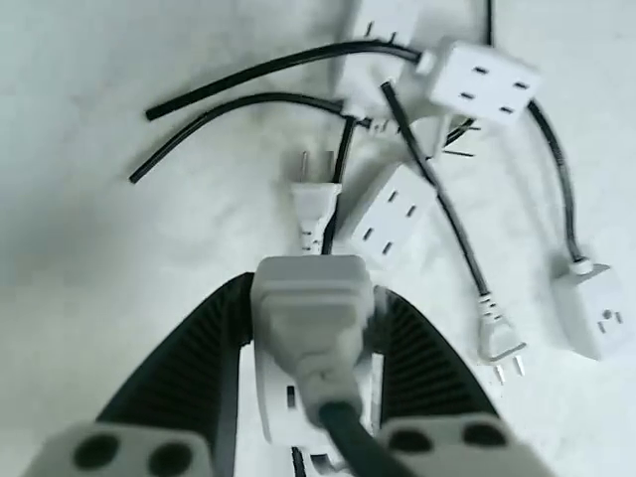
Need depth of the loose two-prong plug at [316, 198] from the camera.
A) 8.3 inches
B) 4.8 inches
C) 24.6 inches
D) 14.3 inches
A)
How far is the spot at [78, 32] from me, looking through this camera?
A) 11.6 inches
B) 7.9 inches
B)
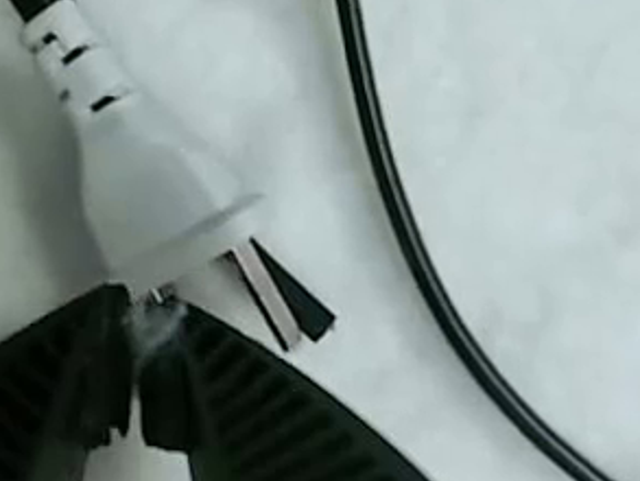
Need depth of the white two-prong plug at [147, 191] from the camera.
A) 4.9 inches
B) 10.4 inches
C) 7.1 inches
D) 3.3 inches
A)
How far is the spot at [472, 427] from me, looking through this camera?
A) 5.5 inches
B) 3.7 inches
A)
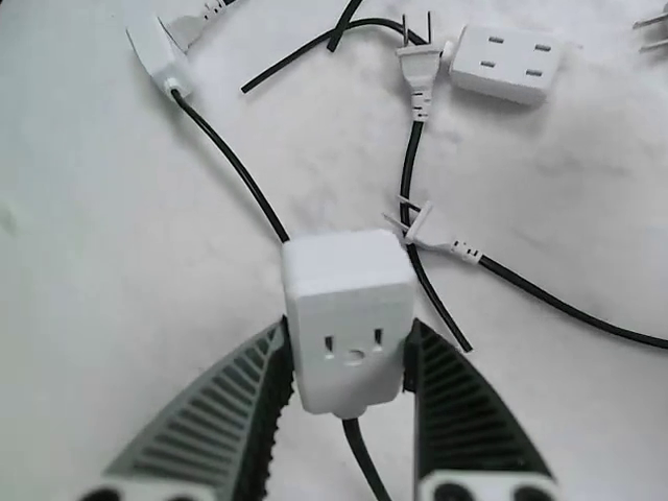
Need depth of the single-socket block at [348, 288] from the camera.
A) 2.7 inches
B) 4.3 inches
B)
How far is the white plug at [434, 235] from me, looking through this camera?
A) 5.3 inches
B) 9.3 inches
B)
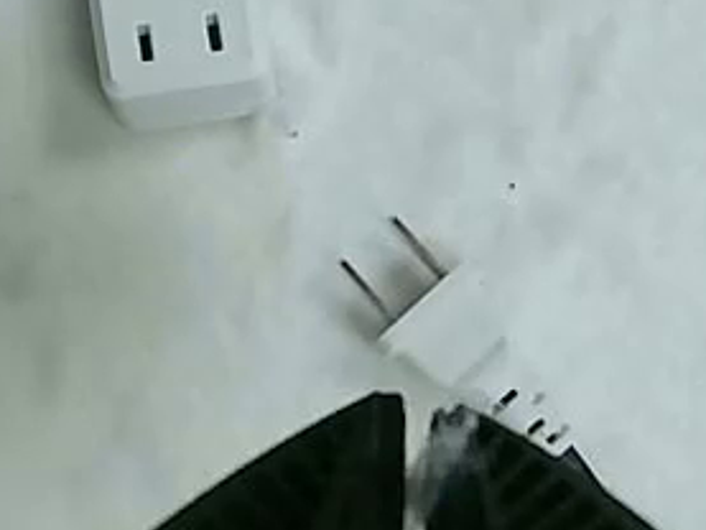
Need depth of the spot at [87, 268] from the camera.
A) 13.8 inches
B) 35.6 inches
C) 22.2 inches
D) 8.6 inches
D)
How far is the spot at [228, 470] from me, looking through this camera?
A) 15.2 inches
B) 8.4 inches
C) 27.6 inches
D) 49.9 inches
B)
